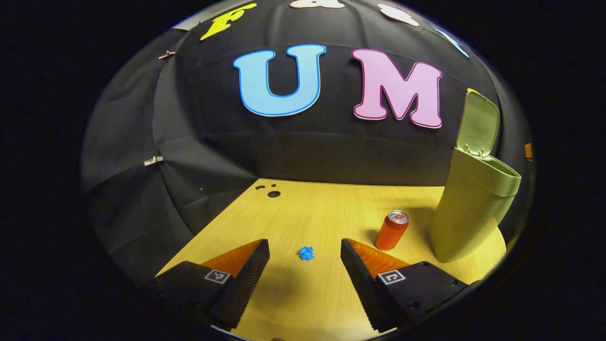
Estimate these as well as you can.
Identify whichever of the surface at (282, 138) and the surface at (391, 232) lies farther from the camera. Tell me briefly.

the surface at (282, 138)

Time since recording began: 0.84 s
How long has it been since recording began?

It has been 0.84 s since recording began.

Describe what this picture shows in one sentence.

A two-jawed gripper faces a light wooden table holding a red can, a small crumpled blue object and a green bin with its lid open, with colourful letters on a black backdrop behind.

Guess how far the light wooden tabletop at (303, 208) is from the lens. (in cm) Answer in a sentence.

That's 49.9 centimeters.

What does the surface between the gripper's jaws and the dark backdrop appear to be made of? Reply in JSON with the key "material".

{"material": "wood"}

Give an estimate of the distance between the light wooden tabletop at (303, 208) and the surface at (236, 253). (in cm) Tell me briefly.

About 39.6 centimeters apart.

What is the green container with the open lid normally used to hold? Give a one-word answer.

Trash

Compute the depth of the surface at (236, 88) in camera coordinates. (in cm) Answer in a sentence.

The surface at (236, 88) sits about 43.6 centimeters away.

